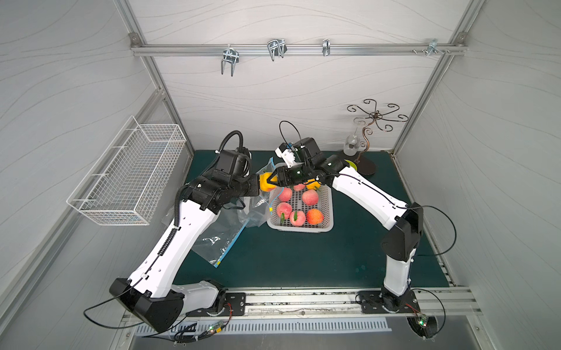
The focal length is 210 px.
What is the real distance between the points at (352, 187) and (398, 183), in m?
0.722
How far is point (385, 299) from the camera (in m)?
0.665
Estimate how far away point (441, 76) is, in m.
0.908
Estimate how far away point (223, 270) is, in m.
0.832
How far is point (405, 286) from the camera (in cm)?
62.5
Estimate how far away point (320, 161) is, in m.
0.633
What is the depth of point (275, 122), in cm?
112.1
